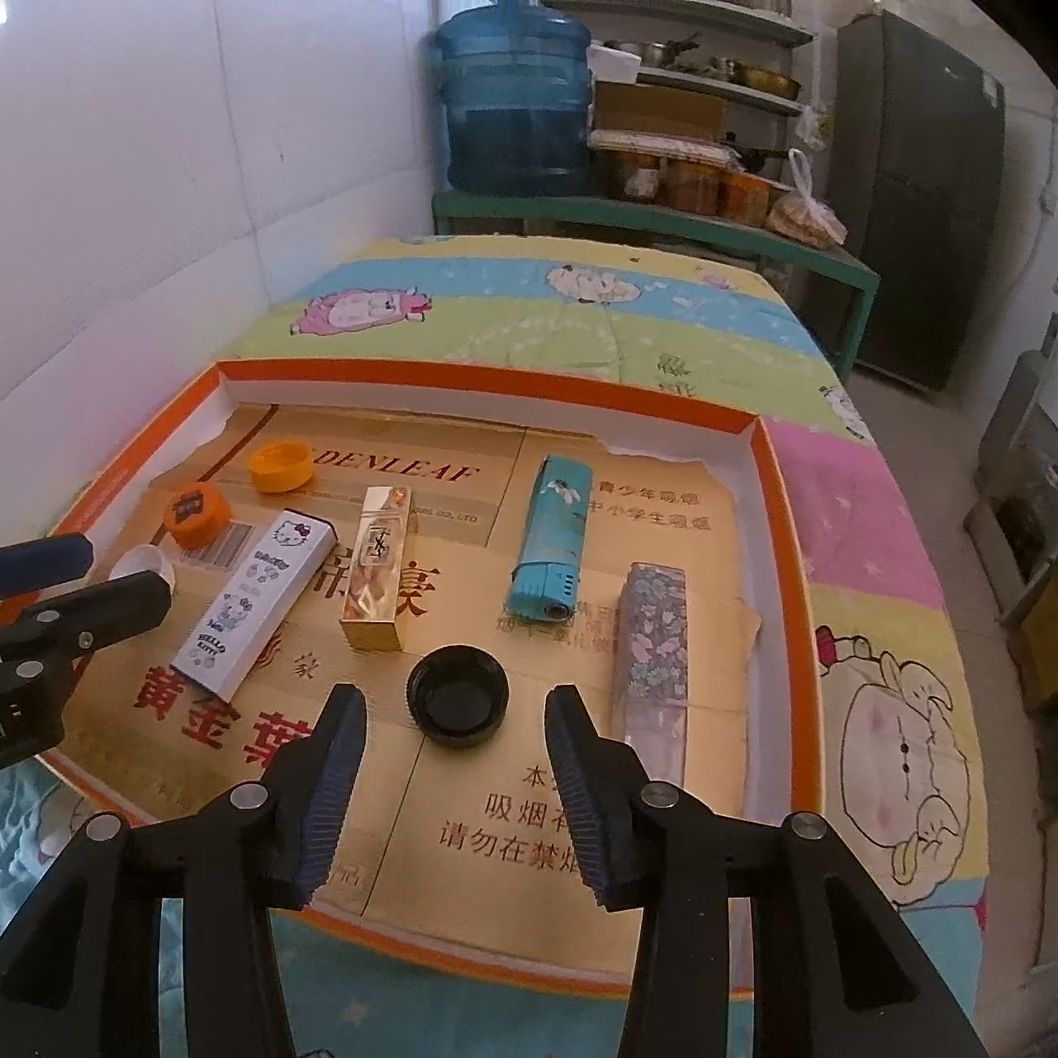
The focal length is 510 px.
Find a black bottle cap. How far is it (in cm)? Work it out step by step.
Location: (457, 684)
Endpoints: (457, 645), (457, 747)
Span in the image = 747 − 645 = 102 px
Actual span ≈ 3.1 cm
Depth = focal length × actual span ÷ span in the image = 510 × 3.1 ÷ 102 = 15.5 cm
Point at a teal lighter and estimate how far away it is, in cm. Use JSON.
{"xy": [543, 590], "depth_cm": 16.4}
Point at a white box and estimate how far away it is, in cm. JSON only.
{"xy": [241, 620], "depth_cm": 16.5}
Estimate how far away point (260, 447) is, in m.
0.252
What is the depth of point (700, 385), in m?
0.281
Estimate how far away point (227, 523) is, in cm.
20.8
